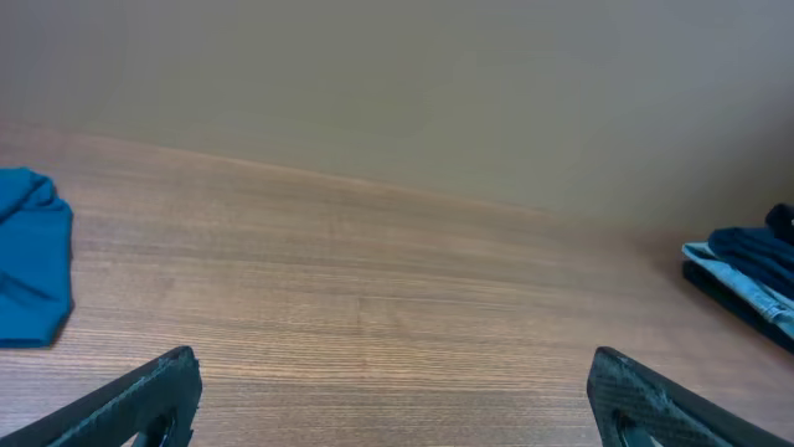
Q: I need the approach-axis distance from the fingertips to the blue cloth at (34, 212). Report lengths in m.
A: 0.255 m.
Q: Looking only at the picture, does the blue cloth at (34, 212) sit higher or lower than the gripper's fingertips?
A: Higher.
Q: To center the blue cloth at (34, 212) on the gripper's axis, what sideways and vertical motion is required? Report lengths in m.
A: 0.327 m to the left / 0.076 m down.
